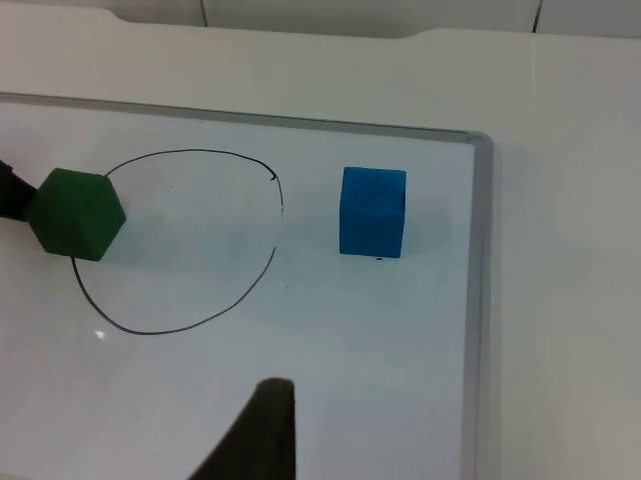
Keeping the blue cube at (x=373, y=194) visible while masking the green cube at (x=74, y=214), from which side of the image should a card slide in: right or left?
=> left
After exchanging the two side halves of this picture, would the right half contain the green cube at (x=74, y=214)?
=> yes
